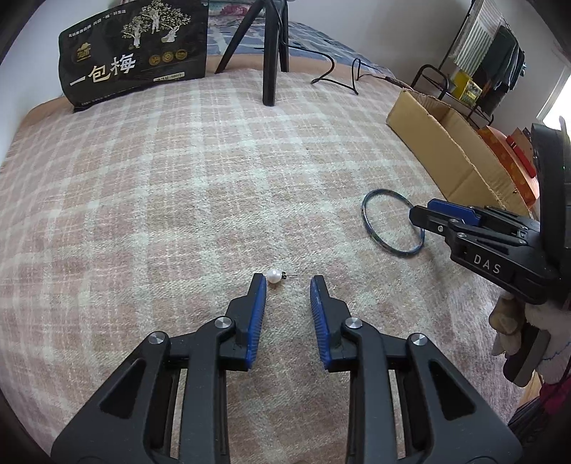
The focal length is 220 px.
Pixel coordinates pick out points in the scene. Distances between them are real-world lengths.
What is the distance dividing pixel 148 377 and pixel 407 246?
194 millimetres

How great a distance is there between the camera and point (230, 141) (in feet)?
0.62

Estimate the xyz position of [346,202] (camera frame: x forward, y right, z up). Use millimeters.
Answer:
(179, 50, 19)

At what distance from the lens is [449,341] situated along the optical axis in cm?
13.0

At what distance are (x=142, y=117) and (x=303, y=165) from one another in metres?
0.19

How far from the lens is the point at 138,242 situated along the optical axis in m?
0.12

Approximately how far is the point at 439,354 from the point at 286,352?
8.5 cm

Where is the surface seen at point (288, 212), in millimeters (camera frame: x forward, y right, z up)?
(161, 2, 10)

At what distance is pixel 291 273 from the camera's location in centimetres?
13.8

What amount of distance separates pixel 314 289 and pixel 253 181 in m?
0.10

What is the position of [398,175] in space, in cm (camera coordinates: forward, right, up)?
(21.6, 12.4, 5.6)

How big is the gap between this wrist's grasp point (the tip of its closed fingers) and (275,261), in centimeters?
1.7

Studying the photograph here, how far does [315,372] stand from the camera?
10.8 cm

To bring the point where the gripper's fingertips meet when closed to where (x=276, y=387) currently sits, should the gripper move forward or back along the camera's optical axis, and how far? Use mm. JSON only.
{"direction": "back", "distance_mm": 30}

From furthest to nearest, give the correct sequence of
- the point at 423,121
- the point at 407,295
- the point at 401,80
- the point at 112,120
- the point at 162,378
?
the point at 401,80 > the point at 423,121 > the point at 112,120 > the point at 407,295 > the point at 162,378

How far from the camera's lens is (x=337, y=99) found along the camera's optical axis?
0.935 feet

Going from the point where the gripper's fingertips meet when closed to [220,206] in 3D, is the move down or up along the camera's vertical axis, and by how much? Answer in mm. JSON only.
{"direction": "up", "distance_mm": 48}

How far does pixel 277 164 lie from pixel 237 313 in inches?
5.30

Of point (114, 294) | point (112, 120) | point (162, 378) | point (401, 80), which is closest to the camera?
point (162, 378)

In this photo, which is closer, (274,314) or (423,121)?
(274,314)

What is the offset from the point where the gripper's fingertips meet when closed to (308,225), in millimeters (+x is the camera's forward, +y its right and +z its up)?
(28, 16, 35)

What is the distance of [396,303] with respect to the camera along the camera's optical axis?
0.14 m

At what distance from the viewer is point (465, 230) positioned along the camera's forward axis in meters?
0.11

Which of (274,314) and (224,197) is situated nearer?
(274,314)

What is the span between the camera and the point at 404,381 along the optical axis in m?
0.06

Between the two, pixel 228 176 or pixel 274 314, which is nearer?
pixel 274 314

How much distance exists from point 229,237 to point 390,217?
5.40 inches
